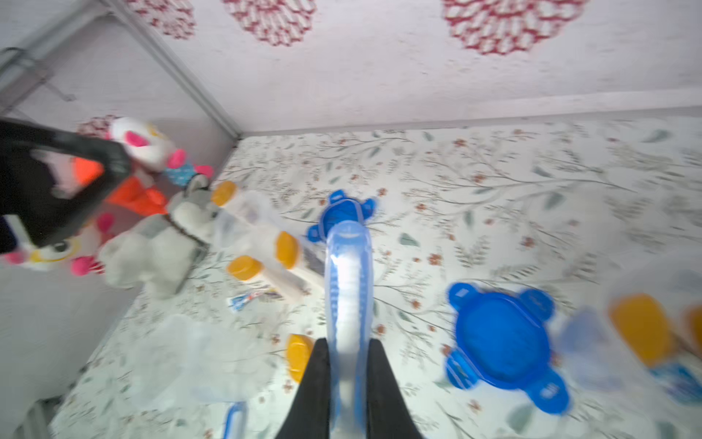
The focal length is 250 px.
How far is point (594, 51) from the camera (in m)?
0.32
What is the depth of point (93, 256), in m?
0.48
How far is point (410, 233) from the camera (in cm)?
36.3
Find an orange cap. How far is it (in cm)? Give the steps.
Location: (245, 267)
Edges: (233, 276), (255, 259)
Size in the image = √((255 - 233)² + (276 - 259)²) = 28 px
True size ≈ 3.3 cm
Depth = focal length · true size / size in the image = 250 · 3.3 / 28 = 29.5 cm
